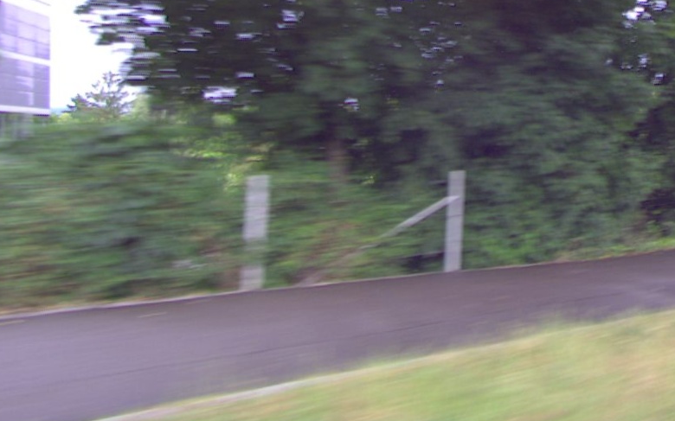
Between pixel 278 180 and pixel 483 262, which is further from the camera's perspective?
pixel 483 262

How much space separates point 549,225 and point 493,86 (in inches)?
71.1

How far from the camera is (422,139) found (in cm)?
1046

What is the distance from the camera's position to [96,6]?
9824mm

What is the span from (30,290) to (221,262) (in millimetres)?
1616

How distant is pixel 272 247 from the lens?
29.3ft

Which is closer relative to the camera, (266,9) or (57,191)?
(57,191)

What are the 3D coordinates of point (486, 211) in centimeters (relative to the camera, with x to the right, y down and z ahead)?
(185, 2, 1057)

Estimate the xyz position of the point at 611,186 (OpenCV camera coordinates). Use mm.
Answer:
(3606, -292, 10972)

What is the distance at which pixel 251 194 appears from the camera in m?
8.89

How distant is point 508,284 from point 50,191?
417cm

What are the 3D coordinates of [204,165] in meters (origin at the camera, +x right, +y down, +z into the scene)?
(-1.36, -0.47, 9.45)

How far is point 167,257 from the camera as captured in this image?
865cm

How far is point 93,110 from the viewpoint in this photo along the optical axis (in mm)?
8595

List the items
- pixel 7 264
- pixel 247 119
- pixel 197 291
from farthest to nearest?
pixel 247 119
pixel 197 291
pixel 7 264

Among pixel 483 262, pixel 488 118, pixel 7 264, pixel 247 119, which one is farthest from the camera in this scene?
pixel 247 119

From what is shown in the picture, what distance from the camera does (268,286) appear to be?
27.5 ft

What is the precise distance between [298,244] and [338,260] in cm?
48

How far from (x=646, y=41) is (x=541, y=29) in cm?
146

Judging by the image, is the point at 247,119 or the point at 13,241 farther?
the point at 247,119

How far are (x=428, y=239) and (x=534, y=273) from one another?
5.87 feet

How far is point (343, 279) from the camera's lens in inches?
345

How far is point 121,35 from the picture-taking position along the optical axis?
11104mm
